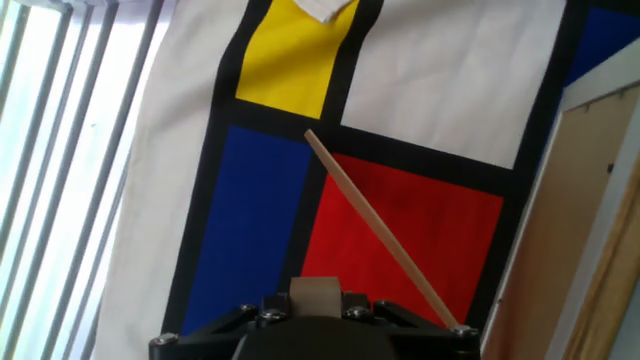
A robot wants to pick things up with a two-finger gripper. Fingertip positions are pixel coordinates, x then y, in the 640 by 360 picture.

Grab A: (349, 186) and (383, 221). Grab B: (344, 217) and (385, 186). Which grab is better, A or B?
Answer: B

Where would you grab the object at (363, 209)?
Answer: [[329, 187], [356, 164]]

